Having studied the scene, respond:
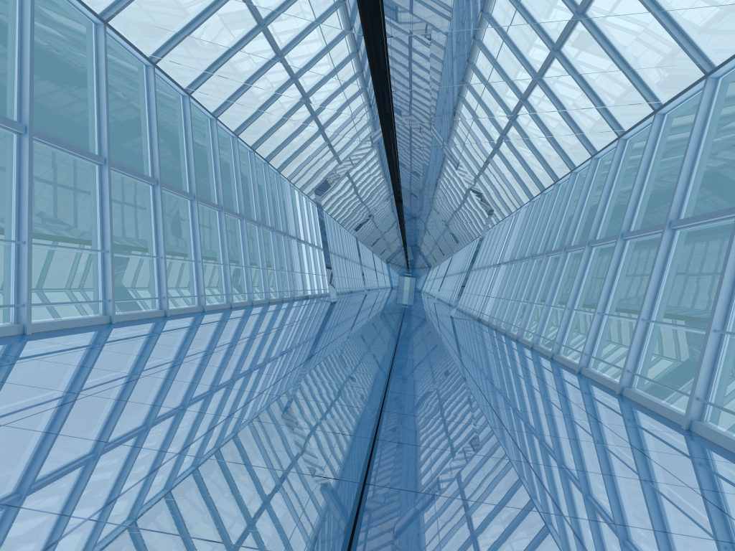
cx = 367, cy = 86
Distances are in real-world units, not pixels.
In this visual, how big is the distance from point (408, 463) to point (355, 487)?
25.6 inches

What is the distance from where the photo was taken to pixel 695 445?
5194 mm

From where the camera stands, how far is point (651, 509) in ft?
10.9

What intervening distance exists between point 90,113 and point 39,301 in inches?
437

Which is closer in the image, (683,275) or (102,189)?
(102,189)

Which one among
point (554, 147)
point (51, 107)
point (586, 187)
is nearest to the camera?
point (554, 147)

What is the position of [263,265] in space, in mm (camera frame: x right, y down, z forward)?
(-3145, 5412, 18303)

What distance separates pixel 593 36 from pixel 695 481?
449 centimetres

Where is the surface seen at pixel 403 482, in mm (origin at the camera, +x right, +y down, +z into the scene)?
(194, 2122, 3253)

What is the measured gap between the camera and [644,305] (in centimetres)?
805

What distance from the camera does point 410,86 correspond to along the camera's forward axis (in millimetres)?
8417

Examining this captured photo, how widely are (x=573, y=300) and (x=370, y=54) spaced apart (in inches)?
291

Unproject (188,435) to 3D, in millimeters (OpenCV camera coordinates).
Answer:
(-1062, 2075, 3605)

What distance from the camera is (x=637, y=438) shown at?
17.0 ft

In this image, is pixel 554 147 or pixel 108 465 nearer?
pixel 108 465

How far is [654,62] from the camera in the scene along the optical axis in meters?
8.24

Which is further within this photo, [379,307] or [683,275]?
[683,275]

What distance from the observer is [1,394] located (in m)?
3.99

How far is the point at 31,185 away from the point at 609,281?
872 centimetres

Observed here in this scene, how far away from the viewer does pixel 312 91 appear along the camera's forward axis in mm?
9819

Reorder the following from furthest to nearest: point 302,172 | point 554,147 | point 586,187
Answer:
point 302,172
point 586,187
point 554,147

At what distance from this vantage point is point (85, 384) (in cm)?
459

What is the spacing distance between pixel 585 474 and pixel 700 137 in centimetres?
618
